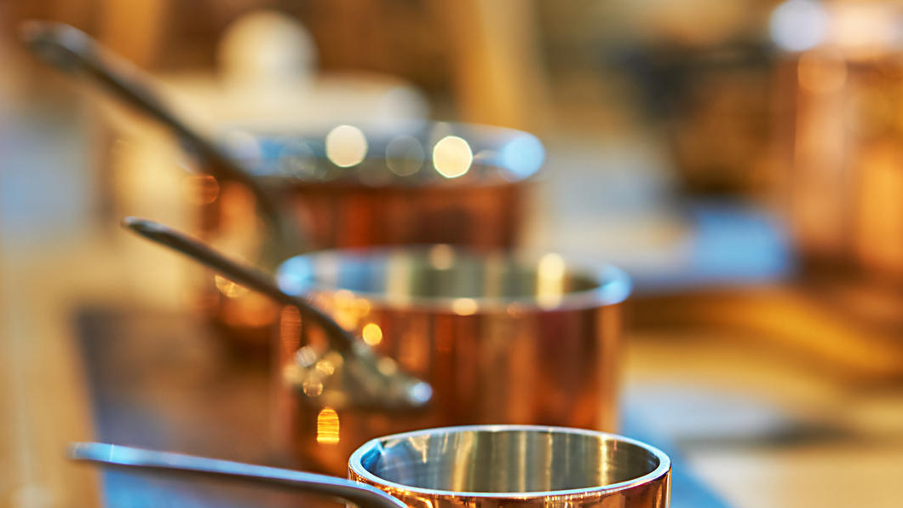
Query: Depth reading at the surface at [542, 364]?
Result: 28.2 in.
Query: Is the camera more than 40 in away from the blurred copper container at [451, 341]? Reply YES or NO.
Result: NO.
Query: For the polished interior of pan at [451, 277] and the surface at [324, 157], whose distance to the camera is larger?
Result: The surface at [324, 157].
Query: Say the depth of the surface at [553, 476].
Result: 23.3 in.
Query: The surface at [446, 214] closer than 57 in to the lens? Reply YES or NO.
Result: YES.
